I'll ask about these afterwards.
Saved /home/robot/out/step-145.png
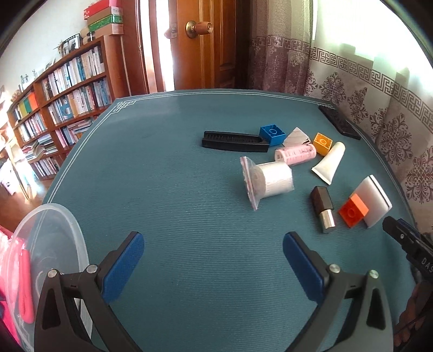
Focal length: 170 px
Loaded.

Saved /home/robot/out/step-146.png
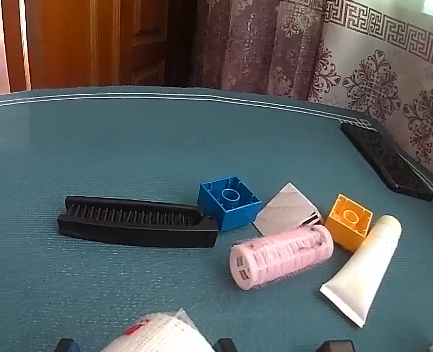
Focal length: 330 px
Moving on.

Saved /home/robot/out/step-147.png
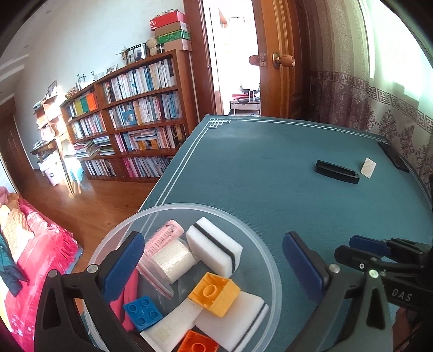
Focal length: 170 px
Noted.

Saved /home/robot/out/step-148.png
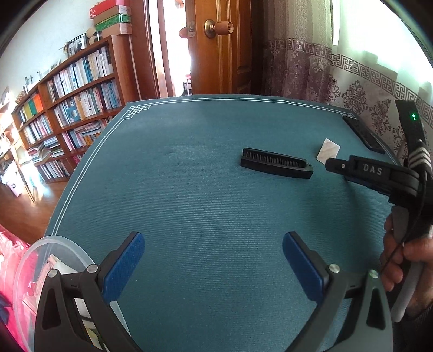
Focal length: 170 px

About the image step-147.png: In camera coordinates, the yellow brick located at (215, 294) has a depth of 11 centimetres.
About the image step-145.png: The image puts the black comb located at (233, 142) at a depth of 24 centimetres.
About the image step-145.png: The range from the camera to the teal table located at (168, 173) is 22 centimetres.
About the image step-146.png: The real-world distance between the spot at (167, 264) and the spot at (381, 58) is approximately 54 centimetres.
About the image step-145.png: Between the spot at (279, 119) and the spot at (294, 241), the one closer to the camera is the spot at (294, 241).
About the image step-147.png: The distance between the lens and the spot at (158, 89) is 101 centimetres.
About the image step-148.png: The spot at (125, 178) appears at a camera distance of 22 centimetres.
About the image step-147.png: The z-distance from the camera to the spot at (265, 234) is 21 centimetres.
